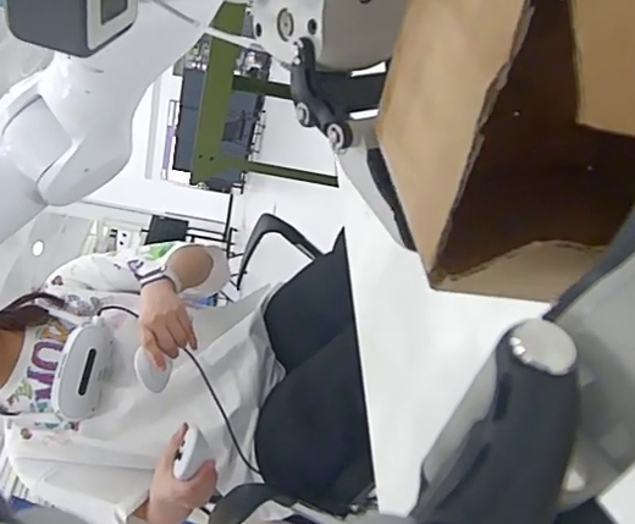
Question: Compute the depth of the spot at pixel <214, 220> in camera coordinates. (Unit: centimeters) Leave out the unit.
Answer: 551.8

Question: Compute the depth of the spot at pixel <376, 420> in camera coordinates. (Unit: centimeters) Leave out the unit.
Answer: 44.0

Question: Compute the depth of the spot at pixel <622, 443> in camera coordinates. (Unit: centimeters) Leave out the unit.
Answer: 8.1

Question: Compute the depth of the spot at pixel <53, 126> in camera coordinates. (Unit: centimeters) Leave out the unit.
Answer: 48.1

